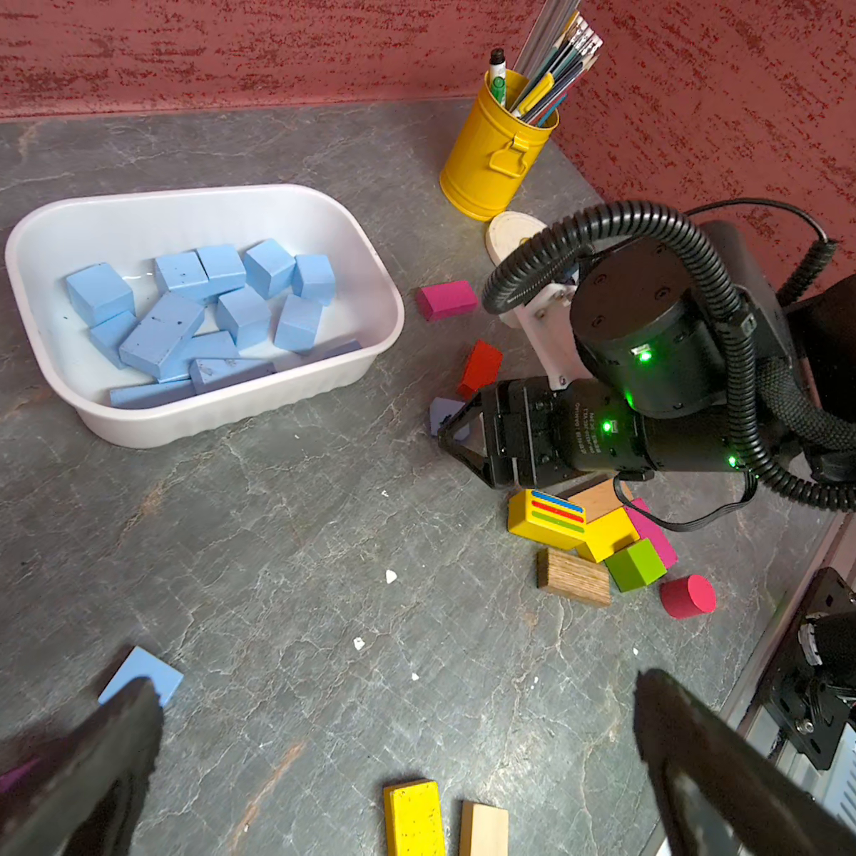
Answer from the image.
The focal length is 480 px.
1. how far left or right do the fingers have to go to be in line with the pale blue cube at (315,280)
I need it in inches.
2.8 inches left.
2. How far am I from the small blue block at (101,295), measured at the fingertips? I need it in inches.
13.5 inches.
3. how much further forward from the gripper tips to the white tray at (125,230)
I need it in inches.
12.2 inches.
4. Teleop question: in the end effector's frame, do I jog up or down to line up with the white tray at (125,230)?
Up.
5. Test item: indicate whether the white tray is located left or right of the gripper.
Left.
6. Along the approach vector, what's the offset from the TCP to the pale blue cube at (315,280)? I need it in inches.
13.9 inches.
